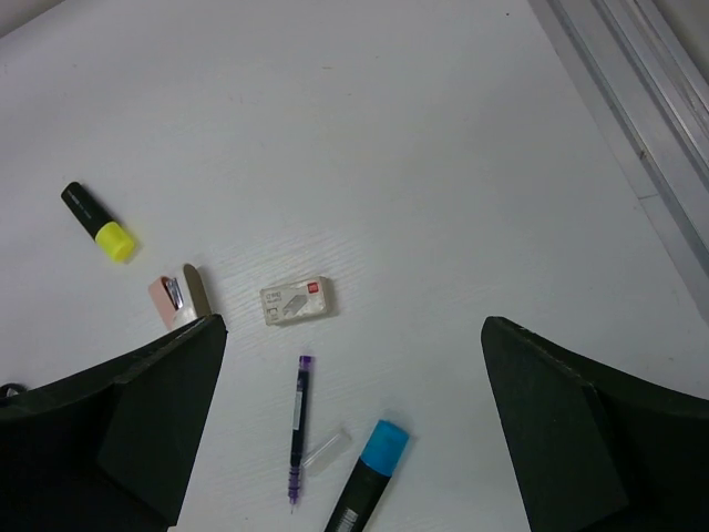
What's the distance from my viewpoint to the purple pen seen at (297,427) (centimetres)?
~34.6cm
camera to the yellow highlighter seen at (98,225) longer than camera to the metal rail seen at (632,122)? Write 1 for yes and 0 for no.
1
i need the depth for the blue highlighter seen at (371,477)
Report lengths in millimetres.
~317mm
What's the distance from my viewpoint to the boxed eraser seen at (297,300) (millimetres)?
~353mm
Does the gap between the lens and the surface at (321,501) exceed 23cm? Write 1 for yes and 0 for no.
1
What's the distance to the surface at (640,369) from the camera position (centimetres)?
~30.0cm
